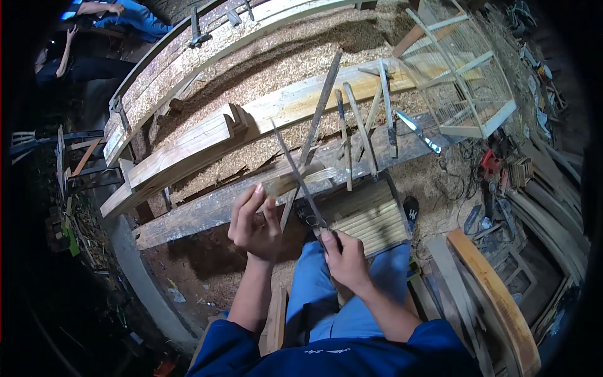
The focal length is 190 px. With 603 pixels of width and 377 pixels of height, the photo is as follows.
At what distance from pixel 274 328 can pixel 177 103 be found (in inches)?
63.20

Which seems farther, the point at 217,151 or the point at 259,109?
the point at 217,151

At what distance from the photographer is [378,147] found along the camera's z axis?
53.6 cm

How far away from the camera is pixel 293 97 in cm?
52.5

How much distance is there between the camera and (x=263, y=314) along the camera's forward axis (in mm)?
344

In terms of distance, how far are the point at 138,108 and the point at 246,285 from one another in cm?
97.1

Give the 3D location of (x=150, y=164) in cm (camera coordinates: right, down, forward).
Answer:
(-53.8, -9.6, 51.9)

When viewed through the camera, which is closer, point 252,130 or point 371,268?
point 252,130

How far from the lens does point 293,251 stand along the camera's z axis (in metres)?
1.221

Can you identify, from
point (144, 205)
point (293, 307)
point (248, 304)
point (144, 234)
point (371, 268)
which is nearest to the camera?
point (248, 304)

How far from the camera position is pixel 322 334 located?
43.0 centimetres

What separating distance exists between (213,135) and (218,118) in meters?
0.047

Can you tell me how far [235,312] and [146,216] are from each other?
91.4cm

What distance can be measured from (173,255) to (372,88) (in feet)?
6.651

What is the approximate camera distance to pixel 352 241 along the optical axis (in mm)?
327

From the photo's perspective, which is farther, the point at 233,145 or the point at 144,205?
the point at 144,205

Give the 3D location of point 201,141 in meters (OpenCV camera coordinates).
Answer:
(-0.279, -0.138, 0.469)

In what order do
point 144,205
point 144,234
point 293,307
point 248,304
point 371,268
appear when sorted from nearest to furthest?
point 248,304
point 293,307
point 371,268
point 144,234
point 144,205

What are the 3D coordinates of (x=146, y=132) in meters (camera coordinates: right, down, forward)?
(-1.399, -0.525, 1.252)

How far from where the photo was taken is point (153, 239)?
77.2 cm

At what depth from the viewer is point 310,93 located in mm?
513

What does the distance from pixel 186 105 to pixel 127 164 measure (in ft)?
1.750

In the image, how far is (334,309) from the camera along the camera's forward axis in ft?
1.744
